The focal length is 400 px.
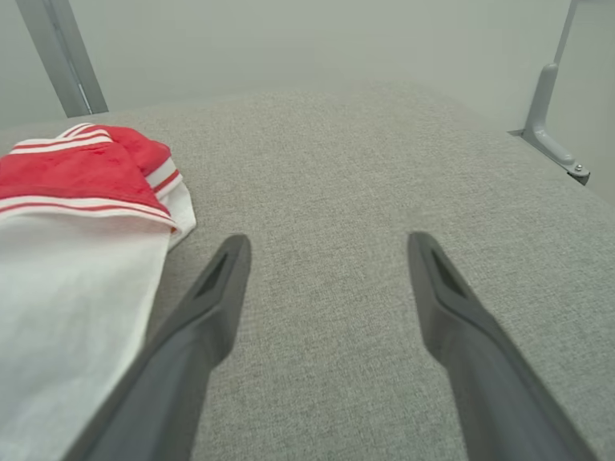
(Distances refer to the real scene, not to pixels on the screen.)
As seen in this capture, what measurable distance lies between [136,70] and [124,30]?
68 millimetres

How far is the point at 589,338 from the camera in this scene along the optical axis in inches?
7.80

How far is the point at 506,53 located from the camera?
0.847 m

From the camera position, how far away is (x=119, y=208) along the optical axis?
200 mm

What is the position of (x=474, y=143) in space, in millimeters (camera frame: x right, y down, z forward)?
(152, -79, 353)

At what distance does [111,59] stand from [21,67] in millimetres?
143

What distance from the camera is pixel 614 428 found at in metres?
0.167

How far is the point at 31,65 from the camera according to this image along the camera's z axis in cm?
64.6

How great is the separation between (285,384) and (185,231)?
119mm

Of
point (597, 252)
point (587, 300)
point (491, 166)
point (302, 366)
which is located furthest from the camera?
point (491, 166)

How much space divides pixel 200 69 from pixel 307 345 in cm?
66.9

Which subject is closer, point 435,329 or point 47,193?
point 435,329

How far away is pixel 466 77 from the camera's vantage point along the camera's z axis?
0.862 metres

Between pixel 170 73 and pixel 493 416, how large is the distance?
0.782 meters

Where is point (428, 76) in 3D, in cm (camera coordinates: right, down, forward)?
(26.4, -33.5, 84.0)

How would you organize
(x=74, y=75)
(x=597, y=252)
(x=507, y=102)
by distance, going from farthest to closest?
1. (x=507, y=102)
2. (x=74, y=75)
3. (x=597, y=252)

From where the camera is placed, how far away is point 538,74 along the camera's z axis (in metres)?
0.901

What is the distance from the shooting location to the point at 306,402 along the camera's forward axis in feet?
0.587

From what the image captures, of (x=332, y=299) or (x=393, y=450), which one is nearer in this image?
(x=393, y=450)

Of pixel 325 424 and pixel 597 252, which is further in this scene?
pixel 597 252

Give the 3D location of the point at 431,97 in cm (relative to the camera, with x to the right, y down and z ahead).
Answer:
(14.5, -15.5, 45.0)

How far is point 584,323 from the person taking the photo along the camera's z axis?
0.670ft

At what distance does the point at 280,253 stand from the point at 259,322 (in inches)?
1.95
